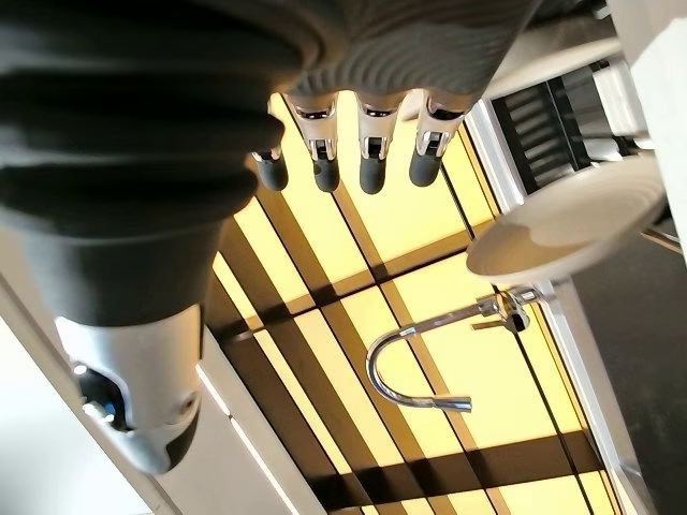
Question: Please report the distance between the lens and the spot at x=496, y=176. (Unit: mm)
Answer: 581 mm from the camera.

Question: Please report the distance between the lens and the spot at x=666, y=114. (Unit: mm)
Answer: 111 mm from the camera.

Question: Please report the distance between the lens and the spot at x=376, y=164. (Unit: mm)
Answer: 171 mm from the camera.

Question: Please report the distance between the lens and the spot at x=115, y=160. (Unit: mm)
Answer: 45 mm from the camera.

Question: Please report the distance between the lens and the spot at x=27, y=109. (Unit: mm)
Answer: 43 mm from the camera.

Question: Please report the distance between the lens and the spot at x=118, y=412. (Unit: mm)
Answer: 67 mm from the camera.

